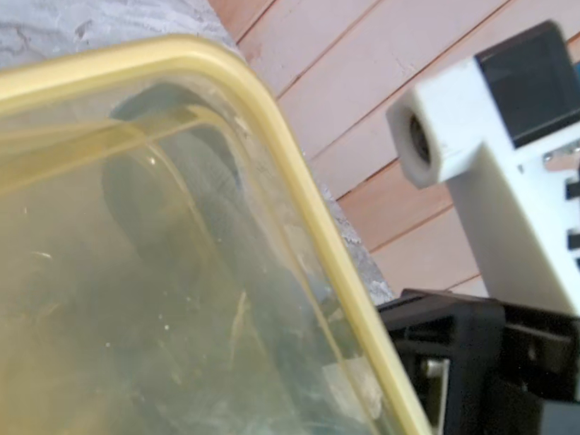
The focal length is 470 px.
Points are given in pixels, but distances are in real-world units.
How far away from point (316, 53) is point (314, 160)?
0.316ft

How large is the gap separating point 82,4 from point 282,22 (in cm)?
23.1

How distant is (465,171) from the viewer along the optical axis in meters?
0.183

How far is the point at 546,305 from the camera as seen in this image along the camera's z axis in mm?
176

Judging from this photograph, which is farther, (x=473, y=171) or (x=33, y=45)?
(x=33, y=45)

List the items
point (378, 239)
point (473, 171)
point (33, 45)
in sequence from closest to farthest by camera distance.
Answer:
point (473, 171)
point (33, 45)
point (378, 239)

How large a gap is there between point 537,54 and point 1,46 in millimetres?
237

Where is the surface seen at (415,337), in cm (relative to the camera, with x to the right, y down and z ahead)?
(4.2, 4.0, 17.4)

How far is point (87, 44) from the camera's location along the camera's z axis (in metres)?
0.299

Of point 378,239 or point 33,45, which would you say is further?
point 378,239

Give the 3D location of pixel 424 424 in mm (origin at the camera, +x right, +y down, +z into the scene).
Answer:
(36, 54, 136)

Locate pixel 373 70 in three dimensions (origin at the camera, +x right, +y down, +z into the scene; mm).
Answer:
(69, -123, 501)

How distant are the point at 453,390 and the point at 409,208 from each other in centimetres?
38.5

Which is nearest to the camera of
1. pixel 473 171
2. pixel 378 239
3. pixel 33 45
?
pixel 473 171

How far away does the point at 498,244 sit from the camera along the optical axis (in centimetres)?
18.5

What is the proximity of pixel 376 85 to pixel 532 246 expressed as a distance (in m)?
0.354

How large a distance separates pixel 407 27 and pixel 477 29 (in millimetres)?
54

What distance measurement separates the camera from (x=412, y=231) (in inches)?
21.46

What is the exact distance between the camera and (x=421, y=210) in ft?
1.756

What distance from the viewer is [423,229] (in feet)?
1.778

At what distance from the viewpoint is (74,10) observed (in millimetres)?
304

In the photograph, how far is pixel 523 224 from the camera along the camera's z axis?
0.172 metres
